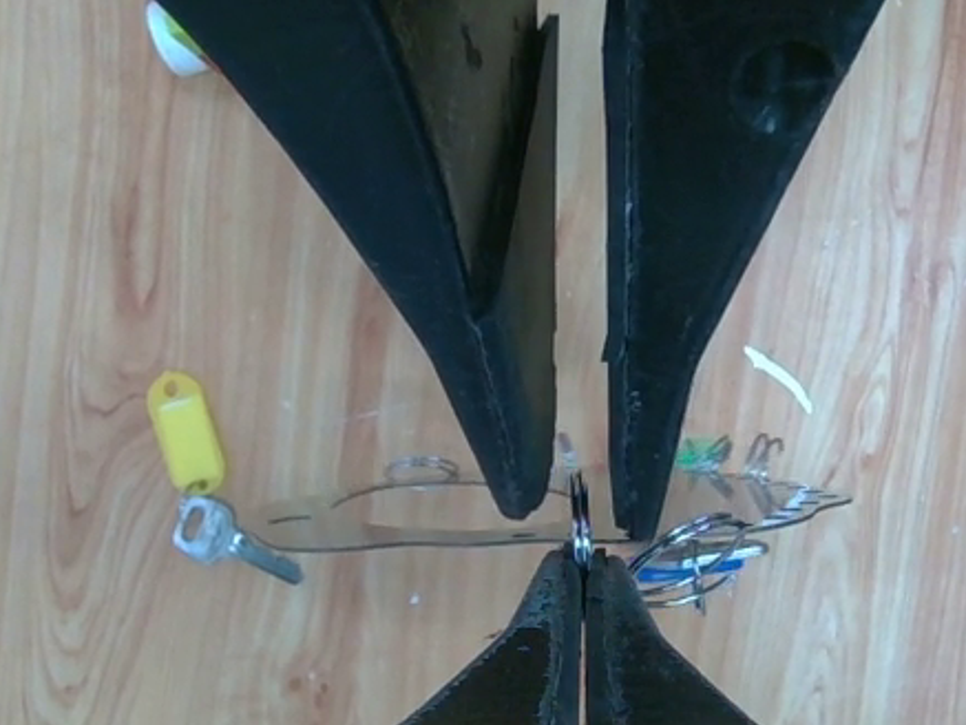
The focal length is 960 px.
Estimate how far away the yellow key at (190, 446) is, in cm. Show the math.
True span ~ 5.0 cm
Edge pixels: (166, 372), (206, 494)
Span in the image = sqrt((206 - 166)**2 + (494 - 372)**2) = 128 px
Distance = focal length * true span / span in the image = 960 * 5.0 / 128 = 37.5 cm
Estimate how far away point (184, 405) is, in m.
0.36
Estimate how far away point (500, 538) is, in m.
0.36
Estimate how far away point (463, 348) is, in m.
0.11
